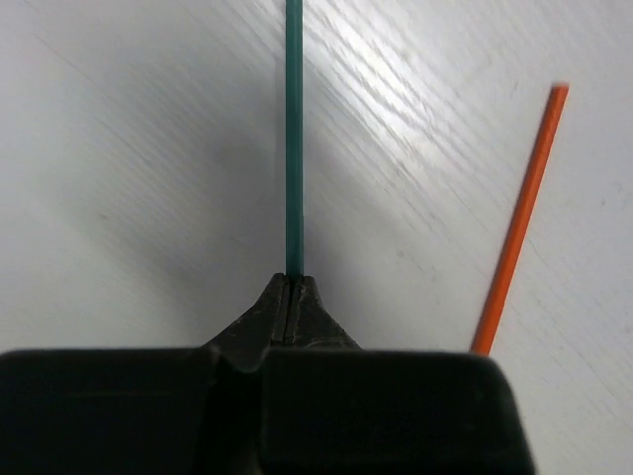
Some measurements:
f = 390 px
**Relative to the camera, is the surface at (566, 455) nearer than the surface at (17, 94)?**
no

**depth of the surface at (188, 450)
Reply in plain English.**
The surface at (188, 450) has a depth from the camera of 3.4 cm.

**Compute the depth of the surface at (374, 263) in camera coordinates. Reply in plain English.**
The distance from the camera to the surface at (374, 263) is 15.8 cm.

**Who's farther from the camera here, the surface at (603, 419) or the surface at (354, 246)? Reply in plain English.**
Of the two, the surface at (603, 419) and the surface at (354, 246), the farther is the surface at (603, 419).

**40 cm: is the surface at (110, 328) farther than that from the camera?**
no

**Estimate the distance that separates the surface at (188, 450) and the surface at (603, 419). Reply in plain English.**
The 3D distance between the surface at (188, 450) and the surface at (603, 419) comes to 23.6 cm.

